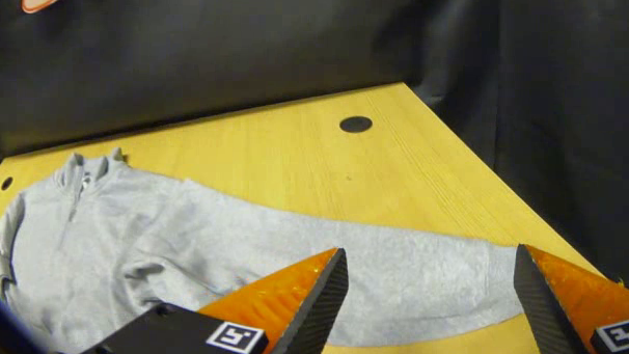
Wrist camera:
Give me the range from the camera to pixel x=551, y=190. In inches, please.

26.8 in

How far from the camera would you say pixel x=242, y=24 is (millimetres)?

512 mm

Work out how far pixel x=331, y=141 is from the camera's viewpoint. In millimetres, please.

505 mm

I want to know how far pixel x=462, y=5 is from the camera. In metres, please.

0.571 m

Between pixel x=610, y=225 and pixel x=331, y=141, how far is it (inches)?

26.1 in

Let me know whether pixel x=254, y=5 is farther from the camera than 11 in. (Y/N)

Y

